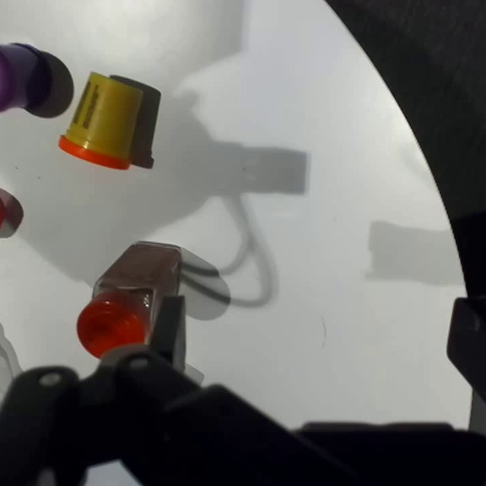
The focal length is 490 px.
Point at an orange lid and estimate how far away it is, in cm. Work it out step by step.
Position in the image: (96, 157)
Edges: (59, 142), (128, 167)
Size in pixels = √((128 - 59)² + (167 - 142)²) = 73 px
Real size ≈ 4.9 cm
Depth = focal length · real size / size in pixels = 490 · 4.9 / 73 = 32.9 cm
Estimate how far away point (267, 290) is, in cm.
40.5
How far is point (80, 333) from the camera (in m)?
0.31
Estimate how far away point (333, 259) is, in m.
0.39
